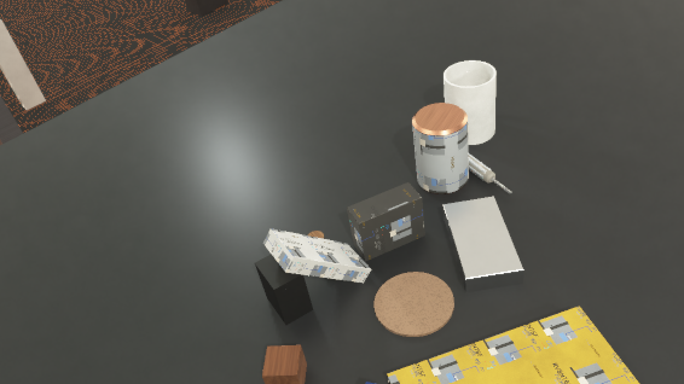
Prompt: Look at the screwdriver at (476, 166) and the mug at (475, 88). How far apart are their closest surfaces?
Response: about 3.3 centimeters

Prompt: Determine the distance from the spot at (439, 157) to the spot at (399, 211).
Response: about 10.7 centimeters

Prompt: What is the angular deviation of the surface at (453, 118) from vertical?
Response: about 89°

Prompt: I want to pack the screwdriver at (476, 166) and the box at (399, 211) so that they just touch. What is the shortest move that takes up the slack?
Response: about 12.1 centimeters

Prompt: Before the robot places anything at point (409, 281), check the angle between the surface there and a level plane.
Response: about 0°

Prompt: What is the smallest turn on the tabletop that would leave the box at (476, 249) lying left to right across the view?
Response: about 86°

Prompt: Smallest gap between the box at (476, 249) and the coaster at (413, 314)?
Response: about 1.6 centimeters

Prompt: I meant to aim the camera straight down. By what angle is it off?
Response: about 50°

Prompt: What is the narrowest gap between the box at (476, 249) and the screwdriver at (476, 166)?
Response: about 3.1 centimeters

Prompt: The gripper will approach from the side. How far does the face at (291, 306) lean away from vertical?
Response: about 0°

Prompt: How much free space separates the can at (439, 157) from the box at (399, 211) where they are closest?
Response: about 5.7 centimeters

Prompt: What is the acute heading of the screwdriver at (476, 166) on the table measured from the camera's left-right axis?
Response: about 60°

